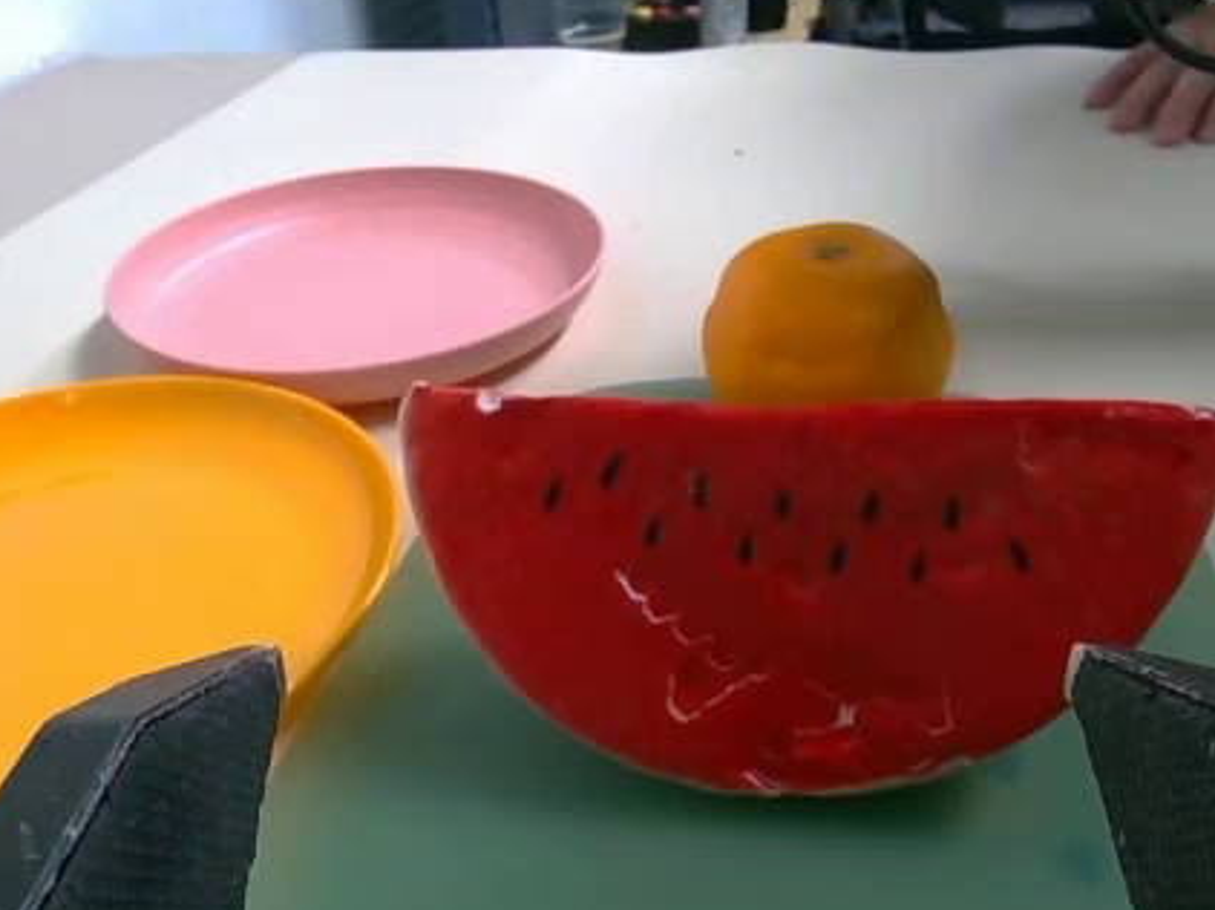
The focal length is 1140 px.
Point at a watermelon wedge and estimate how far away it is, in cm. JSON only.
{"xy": [819, 586], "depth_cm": 20.8}
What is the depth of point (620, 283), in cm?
47.3
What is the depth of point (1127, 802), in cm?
9.3
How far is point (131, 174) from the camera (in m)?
0.651
